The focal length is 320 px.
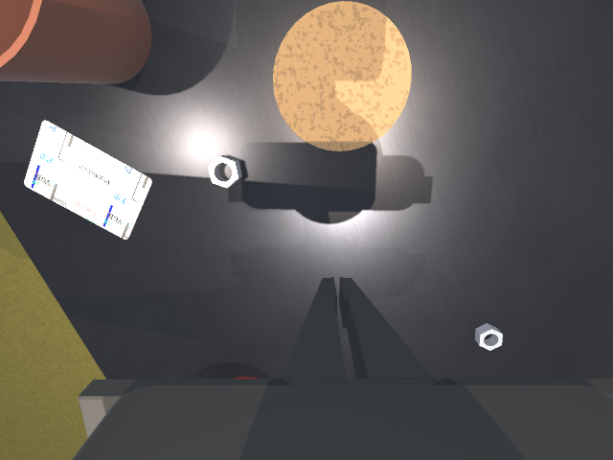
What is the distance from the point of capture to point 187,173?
0.233 meters

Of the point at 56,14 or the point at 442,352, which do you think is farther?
the point at 442,352

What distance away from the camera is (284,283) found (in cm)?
25.0

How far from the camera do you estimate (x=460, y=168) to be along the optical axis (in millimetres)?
219

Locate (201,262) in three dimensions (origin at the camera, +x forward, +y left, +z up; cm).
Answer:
(25.1, 8.1, -2.5)

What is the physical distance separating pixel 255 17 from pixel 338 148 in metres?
0.096

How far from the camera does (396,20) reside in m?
0.199

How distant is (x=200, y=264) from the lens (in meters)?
0.251

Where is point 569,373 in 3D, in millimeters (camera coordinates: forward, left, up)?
(253, -205, -112)

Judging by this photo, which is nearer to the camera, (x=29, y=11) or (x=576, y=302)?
(x=29, y=11)

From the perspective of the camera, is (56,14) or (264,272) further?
(264,272)

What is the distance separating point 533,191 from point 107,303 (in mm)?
331

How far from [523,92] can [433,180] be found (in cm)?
7.5

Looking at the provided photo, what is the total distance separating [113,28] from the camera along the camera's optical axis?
0.549ft

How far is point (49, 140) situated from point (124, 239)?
0.086 metres

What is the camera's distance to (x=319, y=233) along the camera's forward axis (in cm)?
23.8

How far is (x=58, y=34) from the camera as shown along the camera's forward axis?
136 mm
